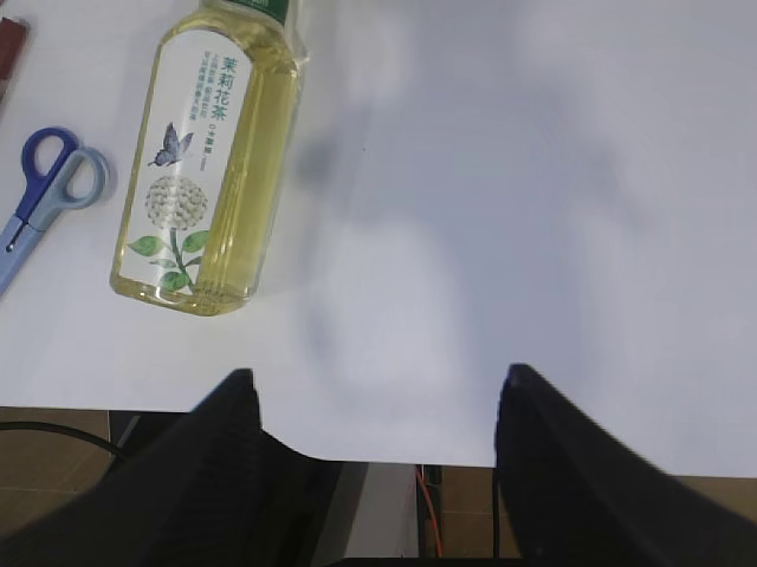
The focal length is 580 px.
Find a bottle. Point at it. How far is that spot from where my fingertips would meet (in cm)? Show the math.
Where the fingertips would meet: pixel (375, 383), depth ≈ 12.1 cm
Bottle: pixel (214, 165), depth ≈ 26.3 cm
Ahead = object depth − fingertip depth = 26.3 − 12.1 = 14.2 cm
Right of the fingertips ≈ -7.4 cm
Down from the fingertips ≈ -6.9 cm
Distance = √(ahead² + right² + down²) = √(14.2² + (-7.4)² + (-6.9)²) = 17.4 cm
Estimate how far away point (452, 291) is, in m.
0.315
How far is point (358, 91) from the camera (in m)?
0.315
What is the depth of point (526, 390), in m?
0.103
